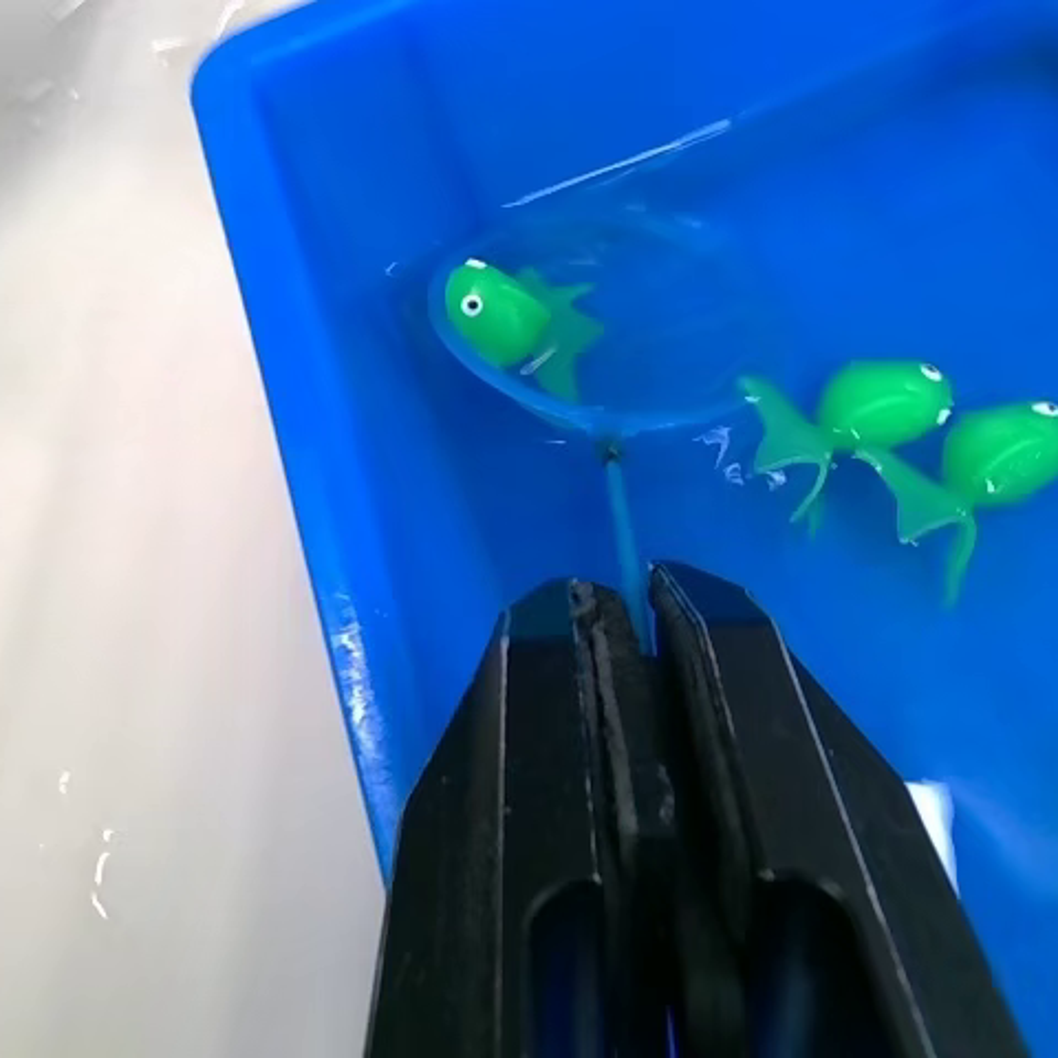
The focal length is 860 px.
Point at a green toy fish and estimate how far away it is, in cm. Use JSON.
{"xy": [880, 406], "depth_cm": 15.5}
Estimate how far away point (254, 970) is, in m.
0.157
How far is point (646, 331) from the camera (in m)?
0.174
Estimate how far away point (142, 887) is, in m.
0.172
